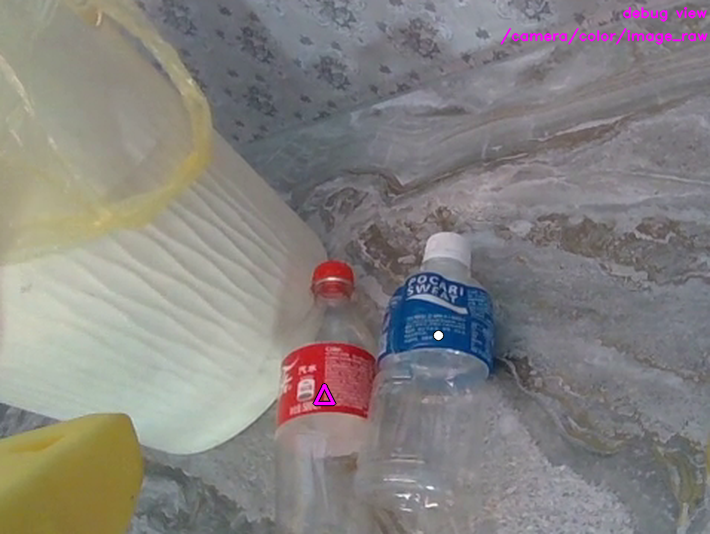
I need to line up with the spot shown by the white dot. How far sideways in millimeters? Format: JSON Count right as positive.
{"right_mm": 11}

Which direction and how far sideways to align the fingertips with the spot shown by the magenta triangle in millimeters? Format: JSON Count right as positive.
{"right_mm": -54}

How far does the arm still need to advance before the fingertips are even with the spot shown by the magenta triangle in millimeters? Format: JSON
{"answer_mm": 186}

